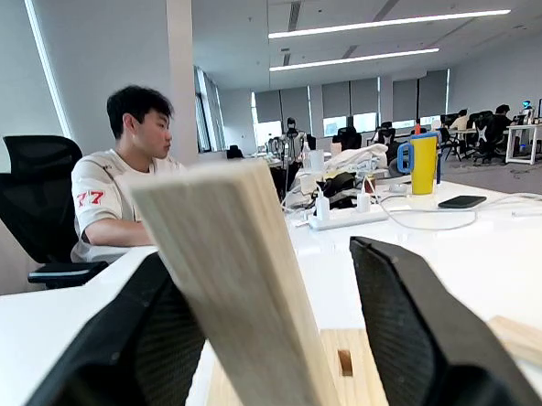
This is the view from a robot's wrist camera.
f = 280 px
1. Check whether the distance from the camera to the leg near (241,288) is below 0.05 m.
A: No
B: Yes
A: No
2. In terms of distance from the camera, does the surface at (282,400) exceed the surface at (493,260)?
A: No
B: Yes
A: No
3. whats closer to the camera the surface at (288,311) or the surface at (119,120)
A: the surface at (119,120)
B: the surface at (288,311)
B: the surface at (288,311)
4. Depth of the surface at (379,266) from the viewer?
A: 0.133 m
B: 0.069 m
B: 0.069 m
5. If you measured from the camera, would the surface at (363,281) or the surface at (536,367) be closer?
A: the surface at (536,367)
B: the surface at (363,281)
B: the surface at (363,281)
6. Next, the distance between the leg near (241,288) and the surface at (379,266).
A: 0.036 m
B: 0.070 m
A: 0.036 m
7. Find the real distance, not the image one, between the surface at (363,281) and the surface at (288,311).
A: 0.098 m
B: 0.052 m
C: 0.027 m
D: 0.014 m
C: 0.027 m
